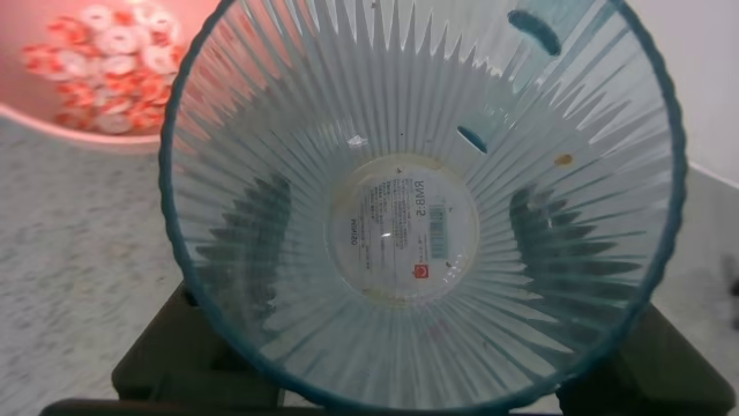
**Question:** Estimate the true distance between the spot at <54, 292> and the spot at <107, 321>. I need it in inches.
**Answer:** The distance is about 1.2 in.

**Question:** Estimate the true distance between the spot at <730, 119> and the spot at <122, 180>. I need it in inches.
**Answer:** The distance is about 24.4 in.

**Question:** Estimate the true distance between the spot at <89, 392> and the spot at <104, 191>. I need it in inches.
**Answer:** The distance is about 4.3 in.

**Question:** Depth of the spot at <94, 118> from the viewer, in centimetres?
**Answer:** I'd say 19.6 cm.

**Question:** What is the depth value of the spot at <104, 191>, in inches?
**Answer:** Looks like 8.5 in.

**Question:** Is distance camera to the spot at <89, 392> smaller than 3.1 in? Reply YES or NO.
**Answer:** NO

